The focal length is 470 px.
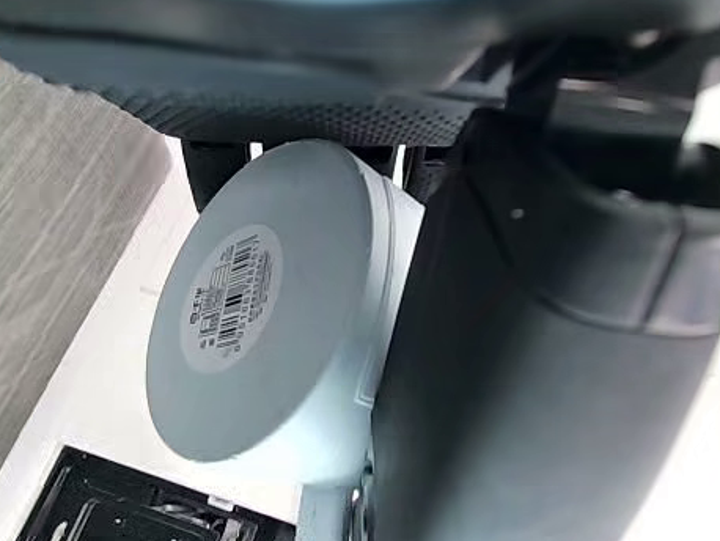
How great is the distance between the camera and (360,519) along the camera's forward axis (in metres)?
0.077

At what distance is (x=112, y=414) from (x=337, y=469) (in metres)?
1.188

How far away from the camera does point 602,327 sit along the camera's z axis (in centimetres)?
4.4

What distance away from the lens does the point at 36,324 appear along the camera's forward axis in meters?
1.016

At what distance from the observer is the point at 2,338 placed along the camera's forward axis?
3.069 feet

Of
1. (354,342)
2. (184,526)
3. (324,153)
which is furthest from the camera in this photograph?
(184,526)

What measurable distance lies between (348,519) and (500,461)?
0.041 meters

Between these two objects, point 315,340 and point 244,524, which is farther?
point 244,524

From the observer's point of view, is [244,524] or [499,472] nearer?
[499,472]

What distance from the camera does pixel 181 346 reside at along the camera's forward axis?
9.9cm

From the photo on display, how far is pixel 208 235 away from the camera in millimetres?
111

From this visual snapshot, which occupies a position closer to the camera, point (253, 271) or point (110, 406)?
point (253, 271)

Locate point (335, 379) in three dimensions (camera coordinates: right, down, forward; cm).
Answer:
(-0.4, 1.6, 6.7)

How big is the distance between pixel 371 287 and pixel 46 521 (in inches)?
49.72

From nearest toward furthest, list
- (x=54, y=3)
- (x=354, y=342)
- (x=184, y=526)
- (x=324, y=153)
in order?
(x=54, y=3)
(x=354, y=342)
(x=324, y=153)
(x=184, y=526)

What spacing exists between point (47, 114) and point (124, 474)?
780mm

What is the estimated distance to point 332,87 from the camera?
0.190 ft

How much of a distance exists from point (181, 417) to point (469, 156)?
0.238 ft

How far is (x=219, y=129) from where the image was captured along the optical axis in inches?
3.83

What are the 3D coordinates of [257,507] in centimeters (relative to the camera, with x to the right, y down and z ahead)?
(-22.3, 51.3, 99.3)

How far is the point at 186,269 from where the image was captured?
4.40 inches

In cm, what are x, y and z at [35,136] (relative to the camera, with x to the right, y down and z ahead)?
(-63.3, -26.2, 89.3)

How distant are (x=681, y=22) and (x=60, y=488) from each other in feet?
4.234
